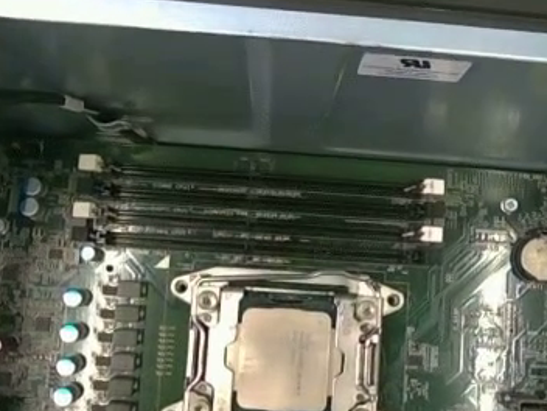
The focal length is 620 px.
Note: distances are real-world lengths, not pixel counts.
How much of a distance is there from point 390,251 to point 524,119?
0.296 feet

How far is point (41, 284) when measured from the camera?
10.92 inches

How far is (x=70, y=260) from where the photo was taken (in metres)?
0.277

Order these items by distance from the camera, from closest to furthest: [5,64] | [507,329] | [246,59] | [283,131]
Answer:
[246,59] → [5,64] → [283,131] → [507,329]

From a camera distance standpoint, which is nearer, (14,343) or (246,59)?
(246,59)

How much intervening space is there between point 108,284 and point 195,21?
0.170 meters

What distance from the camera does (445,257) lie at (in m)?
0.279

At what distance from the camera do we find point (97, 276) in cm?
27.8

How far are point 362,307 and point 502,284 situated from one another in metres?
0.067

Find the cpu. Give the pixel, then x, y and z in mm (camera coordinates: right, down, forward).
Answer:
(282, 358), at (4, 66, 265)

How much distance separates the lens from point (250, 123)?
0.244 meters

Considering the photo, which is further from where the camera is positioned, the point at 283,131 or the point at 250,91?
the point at 283,131

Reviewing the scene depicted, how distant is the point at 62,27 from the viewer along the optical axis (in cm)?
16.5

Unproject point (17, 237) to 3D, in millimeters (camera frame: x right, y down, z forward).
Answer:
(-114, 14, 280)

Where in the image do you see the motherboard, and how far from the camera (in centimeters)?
(479, 351), 27.3 centimeters

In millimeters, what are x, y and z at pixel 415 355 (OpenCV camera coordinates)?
(64, 68, 273)

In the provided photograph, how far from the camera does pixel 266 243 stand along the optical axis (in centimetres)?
27.7

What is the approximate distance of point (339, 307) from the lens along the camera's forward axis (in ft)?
0.881
